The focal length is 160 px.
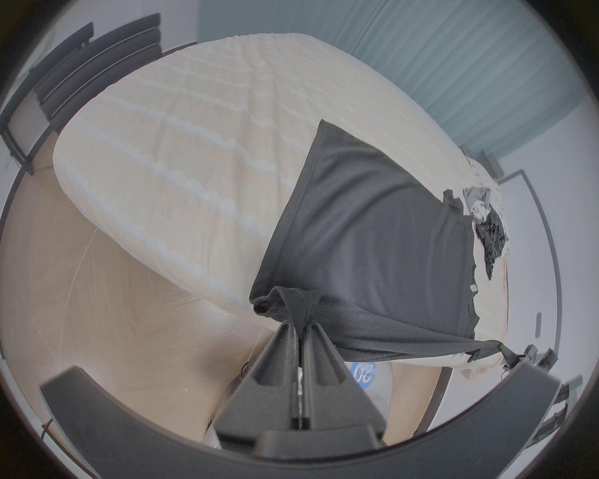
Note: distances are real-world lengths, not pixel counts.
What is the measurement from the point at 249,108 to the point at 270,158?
121 millimetres

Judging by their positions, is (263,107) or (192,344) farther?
(192,344)

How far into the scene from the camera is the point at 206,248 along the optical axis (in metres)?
0.15

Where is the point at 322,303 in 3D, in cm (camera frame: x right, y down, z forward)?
(2.7, 7.3, 17.7)

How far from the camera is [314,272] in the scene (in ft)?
0.61

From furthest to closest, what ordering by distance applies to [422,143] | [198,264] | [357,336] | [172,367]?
1. [422,143]
2. [172,367]
3. [357,336]
4. [198,264]

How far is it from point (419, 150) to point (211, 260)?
63.6 cm

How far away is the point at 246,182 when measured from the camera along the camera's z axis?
0.612ft

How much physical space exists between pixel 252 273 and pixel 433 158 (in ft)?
2.32

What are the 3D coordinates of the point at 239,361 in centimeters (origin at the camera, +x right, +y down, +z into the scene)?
(-21.1, 43.3, 47.6)

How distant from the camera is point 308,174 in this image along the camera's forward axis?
0.22 metres

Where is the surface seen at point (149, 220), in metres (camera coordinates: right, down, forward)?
(-0.162, -0.021, 0.137)

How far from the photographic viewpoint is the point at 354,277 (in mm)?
198

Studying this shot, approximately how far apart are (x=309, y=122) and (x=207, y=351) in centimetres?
71.4

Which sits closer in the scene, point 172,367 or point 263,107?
point 263,107

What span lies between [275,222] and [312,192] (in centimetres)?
6.9

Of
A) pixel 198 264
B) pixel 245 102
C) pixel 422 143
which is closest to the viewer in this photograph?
pixel 198 264

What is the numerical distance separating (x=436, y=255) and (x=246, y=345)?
63.6 centimetres

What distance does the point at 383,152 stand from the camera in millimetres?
317

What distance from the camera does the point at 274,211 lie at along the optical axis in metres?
0.19

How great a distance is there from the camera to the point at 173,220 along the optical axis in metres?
0.15

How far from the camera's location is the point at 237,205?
174 millimetres

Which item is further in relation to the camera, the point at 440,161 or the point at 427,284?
the point at 440,161
